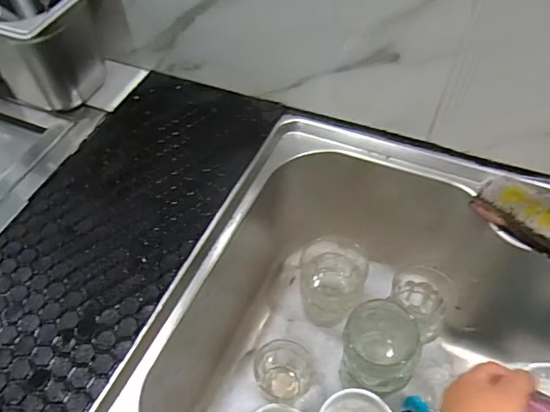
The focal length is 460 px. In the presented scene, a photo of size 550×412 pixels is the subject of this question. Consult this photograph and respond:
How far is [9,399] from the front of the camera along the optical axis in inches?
15.76

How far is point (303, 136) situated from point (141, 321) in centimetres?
32.1

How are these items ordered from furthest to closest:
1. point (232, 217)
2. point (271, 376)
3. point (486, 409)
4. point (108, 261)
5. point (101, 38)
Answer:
1. point (101, 38)
2. point (271, 376)
3. point (232, 217)
4. point (108, 261)
5. point (486, 409)

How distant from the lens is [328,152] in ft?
2.028

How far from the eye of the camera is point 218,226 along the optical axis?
1.750 feet

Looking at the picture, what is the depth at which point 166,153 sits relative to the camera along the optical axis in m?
0.606

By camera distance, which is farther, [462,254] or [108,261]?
[462,254]

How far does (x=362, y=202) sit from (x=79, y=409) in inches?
18.01

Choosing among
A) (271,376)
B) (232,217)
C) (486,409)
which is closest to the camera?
(486,409)

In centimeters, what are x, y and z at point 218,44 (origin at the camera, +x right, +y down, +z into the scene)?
(-7.9, -22.1, 64.4)

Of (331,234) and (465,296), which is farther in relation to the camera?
(331,234)

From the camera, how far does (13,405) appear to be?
0.396 m

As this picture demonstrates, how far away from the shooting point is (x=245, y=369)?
627mm

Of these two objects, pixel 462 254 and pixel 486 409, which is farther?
pixel 462 254

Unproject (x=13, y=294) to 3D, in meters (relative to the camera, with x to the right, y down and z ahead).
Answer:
(-0.285, 0.096, 0.473)

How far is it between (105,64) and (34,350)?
452mm

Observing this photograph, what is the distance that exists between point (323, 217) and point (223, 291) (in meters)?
0.184

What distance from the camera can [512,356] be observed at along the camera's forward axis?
630 millimetres

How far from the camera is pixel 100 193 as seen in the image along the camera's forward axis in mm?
565

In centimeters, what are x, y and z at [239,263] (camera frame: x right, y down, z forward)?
(-5.0, 8.1, 64.3)

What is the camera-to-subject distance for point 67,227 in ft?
1.753

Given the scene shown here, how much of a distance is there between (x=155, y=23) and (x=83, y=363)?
0.496m

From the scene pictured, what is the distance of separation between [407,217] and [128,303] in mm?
426
